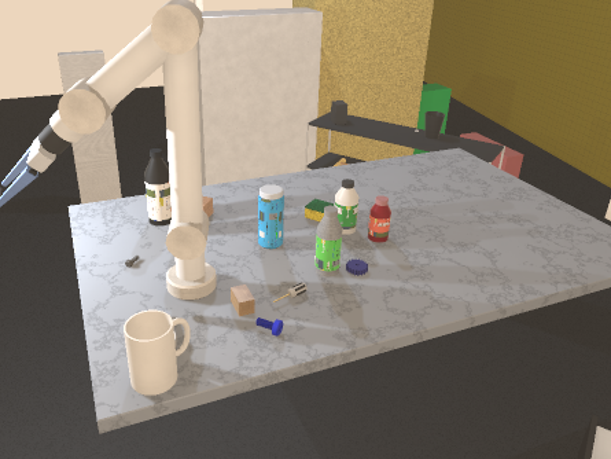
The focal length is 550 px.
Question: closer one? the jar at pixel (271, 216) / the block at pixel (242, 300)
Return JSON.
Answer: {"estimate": "block"}

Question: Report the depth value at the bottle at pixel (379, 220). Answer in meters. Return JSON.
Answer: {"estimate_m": 1.33}

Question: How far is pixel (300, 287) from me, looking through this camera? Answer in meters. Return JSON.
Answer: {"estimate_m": 1.15}

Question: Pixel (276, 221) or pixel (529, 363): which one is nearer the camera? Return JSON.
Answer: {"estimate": "pixel (276, 221)"}

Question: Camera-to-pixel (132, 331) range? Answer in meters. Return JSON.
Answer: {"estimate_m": 0.90}

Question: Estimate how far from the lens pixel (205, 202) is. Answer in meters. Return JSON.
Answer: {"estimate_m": 1.41}

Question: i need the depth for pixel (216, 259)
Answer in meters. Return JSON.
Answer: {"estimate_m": 1.27}

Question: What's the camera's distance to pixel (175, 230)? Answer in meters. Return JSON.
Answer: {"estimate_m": 1.05}

